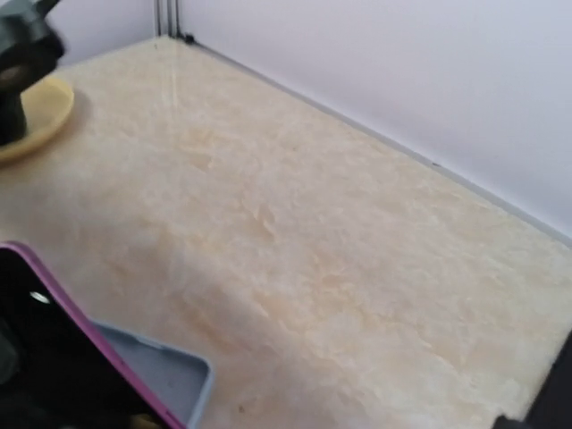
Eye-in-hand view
Could you estimate how far the spot at (269,340) is from the camera? Reply in plain English.

About 33.9 centimetres from the camera.

Depth of the spot at (492,289) from the viewer? Reply in plain English.

The depth is 39.0 centimetres.

Which of the spot at (201,123) or the spot at (206,206) is the shorter distance from the camera? Reply in plain English.

the spot at (206,206)

